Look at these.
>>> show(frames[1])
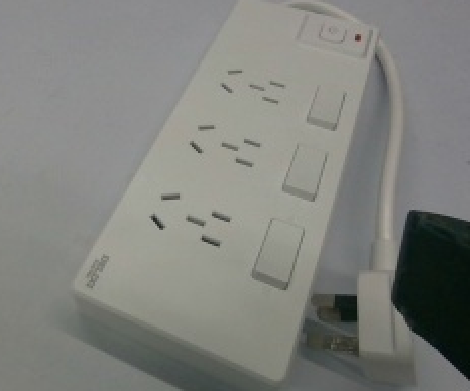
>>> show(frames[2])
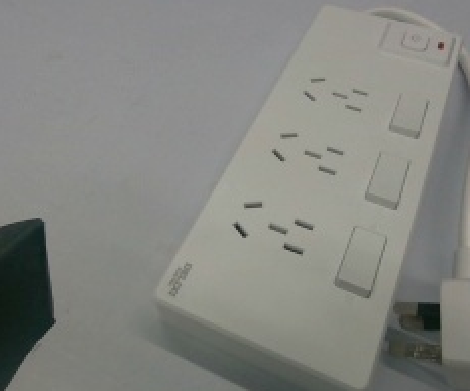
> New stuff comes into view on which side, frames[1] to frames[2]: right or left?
left
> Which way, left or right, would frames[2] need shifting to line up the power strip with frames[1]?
left
